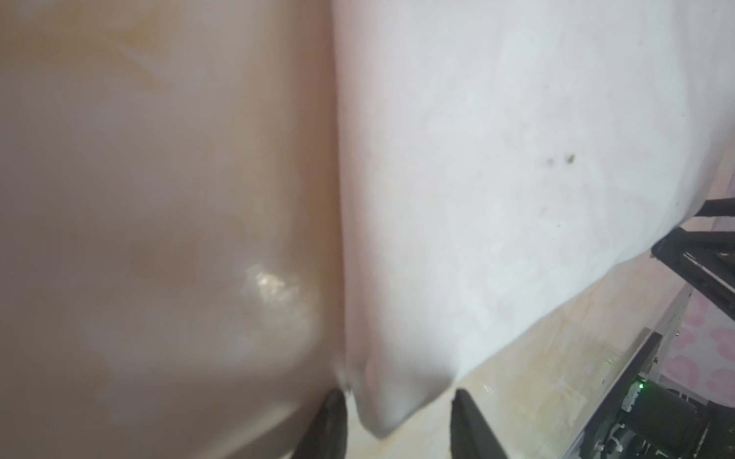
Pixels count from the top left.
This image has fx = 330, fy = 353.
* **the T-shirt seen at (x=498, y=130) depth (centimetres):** 7
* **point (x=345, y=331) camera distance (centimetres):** 9
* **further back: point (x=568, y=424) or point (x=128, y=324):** point (x=568, y=424)
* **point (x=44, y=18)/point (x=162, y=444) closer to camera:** point (x=44, y=18)
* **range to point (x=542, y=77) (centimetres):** 7
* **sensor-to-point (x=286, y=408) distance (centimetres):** 8
